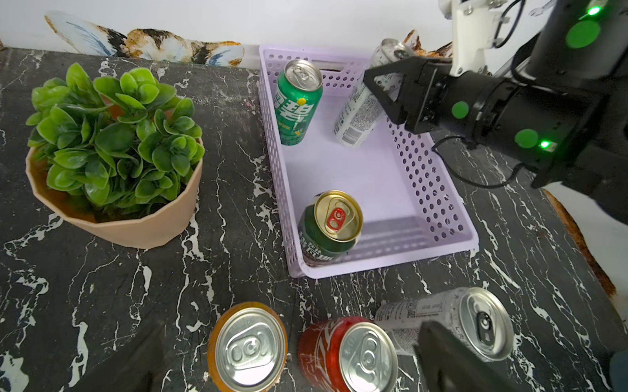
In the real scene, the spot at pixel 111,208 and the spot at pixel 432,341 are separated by 261 millimetres, point to point.
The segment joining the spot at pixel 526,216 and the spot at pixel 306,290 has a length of 470 millimetres.
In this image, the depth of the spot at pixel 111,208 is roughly 226 millimetres.
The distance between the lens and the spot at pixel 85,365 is 249 millimetres.
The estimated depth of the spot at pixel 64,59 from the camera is 373 millimetres.
